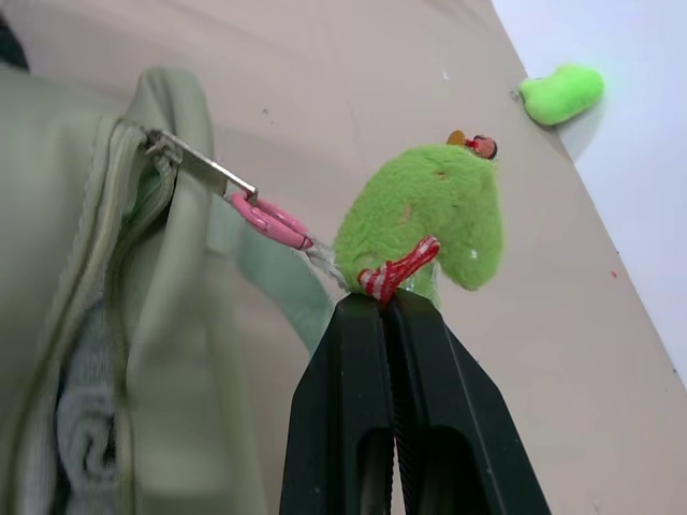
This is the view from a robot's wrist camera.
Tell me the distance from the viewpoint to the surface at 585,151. It's 60.2 cm away.
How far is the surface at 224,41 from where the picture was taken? Around 34.9 cm.
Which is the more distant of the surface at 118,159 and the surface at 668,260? The surface at 668,260 is deeper.
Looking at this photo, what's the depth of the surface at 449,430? Looks like 6.0 cm.
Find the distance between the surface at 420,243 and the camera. The surface at 420,243 sits about 9.7 cm away.
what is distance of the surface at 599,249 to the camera That's 53.5 cm.
